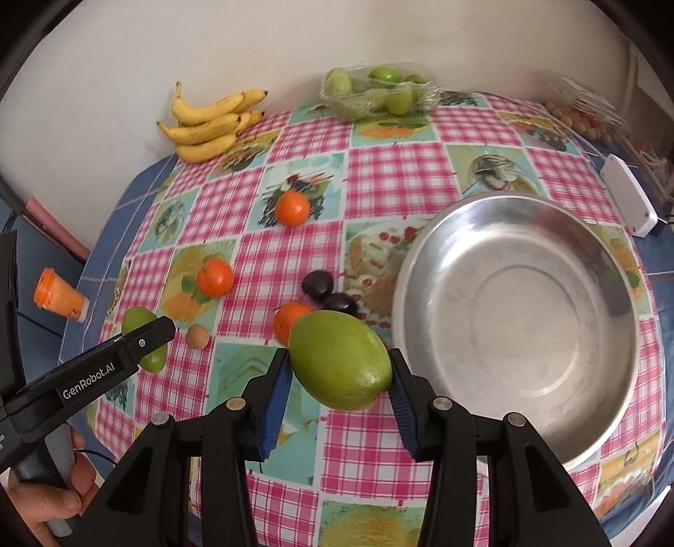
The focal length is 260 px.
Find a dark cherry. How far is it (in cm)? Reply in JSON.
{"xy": [316, 283], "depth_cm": 20.9}
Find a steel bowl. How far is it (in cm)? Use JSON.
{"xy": [513, 310], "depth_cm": 17.4}
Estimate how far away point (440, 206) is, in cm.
23.4
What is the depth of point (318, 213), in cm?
26.9
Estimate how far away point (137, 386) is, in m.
0.234
